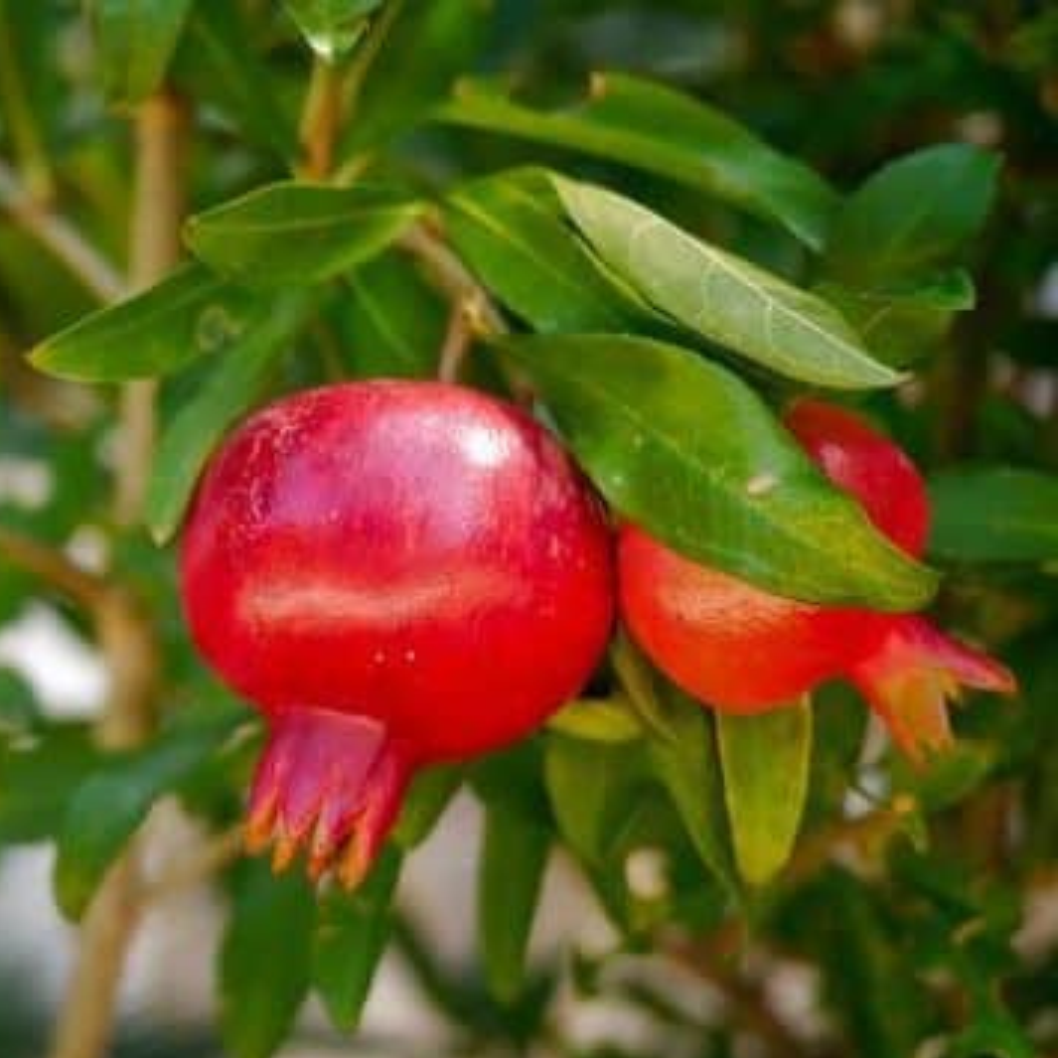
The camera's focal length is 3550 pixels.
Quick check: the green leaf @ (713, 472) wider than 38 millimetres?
No.
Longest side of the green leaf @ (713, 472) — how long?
Roughly 56 millimetres.
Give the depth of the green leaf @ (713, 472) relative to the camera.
Roughly 408 millimetres.
